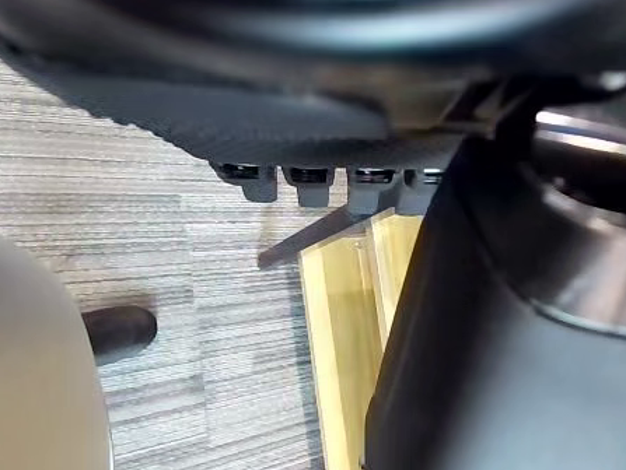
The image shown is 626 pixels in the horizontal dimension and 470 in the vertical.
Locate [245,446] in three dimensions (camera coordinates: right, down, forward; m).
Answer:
(-0.090, 0.288, 0.563)

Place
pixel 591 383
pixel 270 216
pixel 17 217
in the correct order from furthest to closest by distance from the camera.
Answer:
pixel 270 216
pixel 17 217
pixel 591 383

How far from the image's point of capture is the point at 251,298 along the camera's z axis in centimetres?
60.0

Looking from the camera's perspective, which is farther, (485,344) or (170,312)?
(170,312)

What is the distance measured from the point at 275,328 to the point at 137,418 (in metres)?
0.20

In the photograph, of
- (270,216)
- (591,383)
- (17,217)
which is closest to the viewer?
(591,383)

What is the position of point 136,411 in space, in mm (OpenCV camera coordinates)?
(-214, 217, 520)

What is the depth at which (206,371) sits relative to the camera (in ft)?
1.83

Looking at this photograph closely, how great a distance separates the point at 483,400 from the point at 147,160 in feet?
1.94

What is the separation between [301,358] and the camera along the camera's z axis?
0.61m

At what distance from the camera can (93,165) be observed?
1.786 ft

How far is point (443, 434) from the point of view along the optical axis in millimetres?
46

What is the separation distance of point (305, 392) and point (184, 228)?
0.957 ft

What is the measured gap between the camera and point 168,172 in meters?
0.58

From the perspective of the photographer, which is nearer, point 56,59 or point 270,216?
point 56,59

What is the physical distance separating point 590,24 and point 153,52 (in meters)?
0.04

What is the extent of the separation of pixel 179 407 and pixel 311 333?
0.19 meters

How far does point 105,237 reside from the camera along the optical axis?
53.7cm

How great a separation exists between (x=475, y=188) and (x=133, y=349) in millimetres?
536

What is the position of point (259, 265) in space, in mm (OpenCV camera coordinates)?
(-76, 44, 611)

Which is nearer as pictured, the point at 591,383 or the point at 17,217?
the point at 591,383

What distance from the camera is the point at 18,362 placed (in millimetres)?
186

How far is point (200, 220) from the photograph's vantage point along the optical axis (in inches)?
23.14
